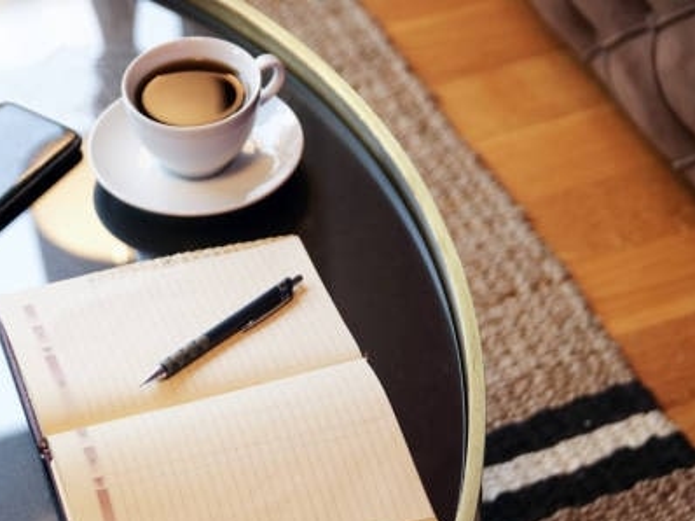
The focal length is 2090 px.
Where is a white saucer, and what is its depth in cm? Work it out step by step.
Location: (196, 193)
Endpoints: (93, 170), (299, 159)
Size in pixels = √((299 − 93)² + (170 − 159)²) = 206 px
Real size ≈ 13.0 cm
Distance from the camera = focal length × real size / size in pixels = 2090 × 13.0 / 206 = 131.9 cm
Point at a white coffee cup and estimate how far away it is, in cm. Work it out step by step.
Location: (212, 133)
Endpoints: (140, 140), (276, 58)
Size in pixels = √((276 − 140)² + (140 − 58)²) = 159 px
Real size ≈ 9.8 cm
Distance from the camera = focal length × real size / size in pixels = 2090 × 9.8 / 159 = 128.8 cm
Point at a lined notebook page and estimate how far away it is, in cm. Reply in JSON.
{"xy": [234, 479], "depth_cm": 114.2}
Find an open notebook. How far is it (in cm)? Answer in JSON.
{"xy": [210, 436], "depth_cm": 115.7}
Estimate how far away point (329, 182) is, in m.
1.32
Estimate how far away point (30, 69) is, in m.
1.41
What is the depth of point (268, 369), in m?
1.20
